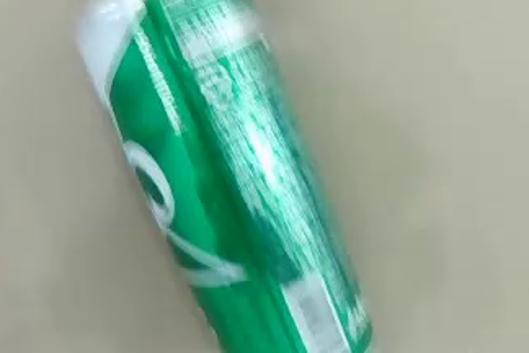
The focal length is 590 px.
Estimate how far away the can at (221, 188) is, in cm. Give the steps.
Real size ≈ 4.7 cm
Opposite edges: (154, 215), (307, 154)
Size in pixels = √((307 − 154)² + (215 − 154)²) = 165 px
Depth = focal length × real size / size in pixels = 590 × 4.7 / 165 = 16.8 cm
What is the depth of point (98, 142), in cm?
20.0
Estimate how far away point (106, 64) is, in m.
0.149
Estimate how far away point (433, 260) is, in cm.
23.6
